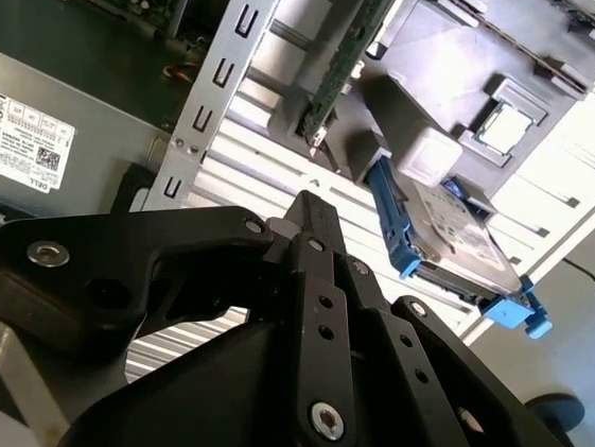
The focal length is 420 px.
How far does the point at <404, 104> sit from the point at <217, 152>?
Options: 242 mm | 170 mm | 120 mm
170 mm
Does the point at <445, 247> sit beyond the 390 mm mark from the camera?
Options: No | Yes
No
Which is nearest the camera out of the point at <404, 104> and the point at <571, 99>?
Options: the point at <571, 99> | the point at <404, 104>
the point at <404, 104>
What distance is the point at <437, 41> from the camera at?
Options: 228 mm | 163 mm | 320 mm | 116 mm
320 mm
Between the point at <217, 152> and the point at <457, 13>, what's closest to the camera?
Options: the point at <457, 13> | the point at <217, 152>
the point at <457, 13>
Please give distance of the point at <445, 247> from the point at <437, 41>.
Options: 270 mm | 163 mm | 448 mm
163 mm
